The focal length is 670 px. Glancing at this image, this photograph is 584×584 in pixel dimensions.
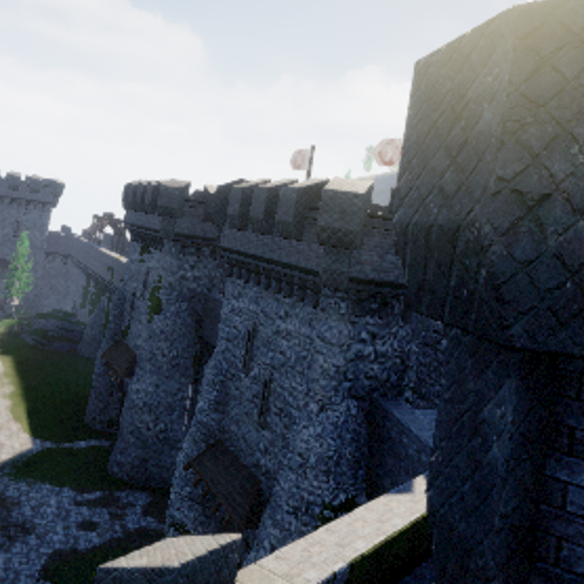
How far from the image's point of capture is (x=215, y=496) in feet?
96.3

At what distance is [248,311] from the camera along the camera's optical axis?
28.2 meters

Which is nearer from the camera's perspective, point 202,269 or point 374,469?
point 374,469

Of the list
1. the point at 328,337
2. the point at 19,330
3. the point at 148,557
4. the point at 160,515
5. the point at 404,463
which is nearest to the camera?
the point at 148,557

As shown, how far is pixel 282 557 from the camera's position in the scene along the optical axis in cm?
1121

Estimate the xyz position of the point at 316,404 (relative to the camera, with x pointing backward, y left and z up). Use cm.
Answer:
(-2277, -75, -352)

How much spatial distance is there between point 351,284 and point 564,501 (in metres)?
18.1

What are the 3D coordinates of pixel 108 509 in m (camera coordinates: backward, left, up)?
(-36.15, 9.49, -10.89)

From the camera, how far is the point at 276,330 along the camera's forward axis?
84.4 feet

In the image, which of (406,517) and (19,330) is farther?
(19,330)

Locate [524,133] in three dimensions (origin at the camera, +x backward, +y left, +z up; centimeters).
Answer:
(-349, -121, 84)

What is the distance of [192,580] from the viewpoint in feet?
28.2

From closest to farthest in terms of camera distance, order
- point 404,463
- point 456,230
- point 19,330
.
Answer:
point 456,230 → point 404,463 → point 19,330

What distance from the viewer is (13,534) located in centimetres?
3187

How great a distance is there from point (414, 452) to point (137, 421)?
2371 centimetres

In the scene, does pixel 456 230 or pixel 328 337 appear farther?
pixel 328 337

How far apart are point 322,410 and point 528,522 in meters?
18.9

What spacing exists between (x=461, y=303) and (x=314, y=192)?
19.7m

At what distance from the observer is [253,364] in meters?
27.3

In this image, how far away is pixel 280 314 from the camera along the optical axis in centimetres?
2555

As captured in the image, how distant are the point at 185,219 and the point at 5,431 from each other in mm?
17815

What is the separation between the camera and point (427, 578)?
45.1 ft

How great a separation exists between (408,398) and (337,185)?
7.74 m
